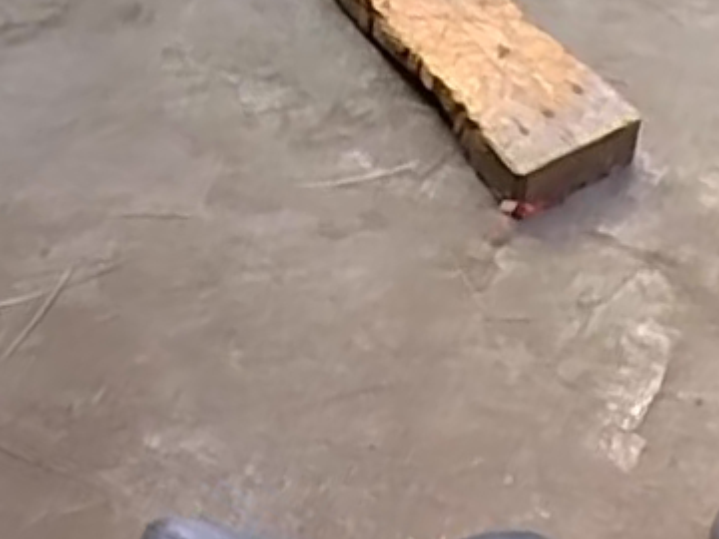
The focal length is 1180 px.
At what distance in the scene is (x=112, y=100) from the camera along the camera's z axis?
3.064 feet

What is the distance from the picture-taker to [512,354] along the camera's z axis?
801 mm

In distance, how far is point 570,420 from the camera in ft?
2.54

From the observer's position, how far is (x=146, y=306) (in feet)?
2.70

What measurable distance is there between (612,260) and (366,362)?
18.9 centimetres

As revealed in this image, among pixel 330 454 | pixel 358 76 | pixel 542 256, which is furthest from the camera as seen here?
pixel 358 76

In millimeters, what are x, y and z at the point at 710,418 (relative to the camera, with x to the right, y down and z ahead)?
(226, 96, 778)

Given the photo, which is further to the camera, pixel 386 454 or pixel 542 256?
pixel 542 256

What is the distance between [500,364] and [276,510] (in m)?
0.18

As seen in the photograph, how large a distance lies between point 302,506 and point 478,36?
0.38 metres

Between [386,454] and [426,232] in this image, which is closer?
[386,454]

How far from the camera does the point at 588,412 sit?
0.78m

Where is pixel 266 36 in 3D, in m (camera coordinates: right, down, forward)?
(-0.076, -0.191, 0.964)

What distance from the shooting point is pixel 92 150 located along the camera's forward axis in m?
0.91

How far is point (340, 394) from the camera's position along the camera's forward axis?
787 millimetres

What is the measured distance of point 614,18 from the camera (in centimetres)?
96.6

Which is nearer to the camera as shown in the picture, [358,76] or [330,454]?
[330,454]

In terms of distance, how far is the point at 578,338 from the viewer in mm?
805

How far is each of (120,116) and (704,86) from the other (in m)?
0.45

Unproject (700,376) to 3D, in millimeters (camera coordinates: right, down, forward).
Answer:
(224, 70, 792)

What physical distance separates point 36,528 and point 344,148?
0.37 metres

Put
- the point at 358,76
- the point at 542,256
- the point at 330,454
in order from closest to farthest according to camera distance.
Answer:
the point at 330,454, the point at 542,256, the point at 358,76

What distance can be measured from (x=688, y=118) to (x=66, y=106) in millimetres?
481
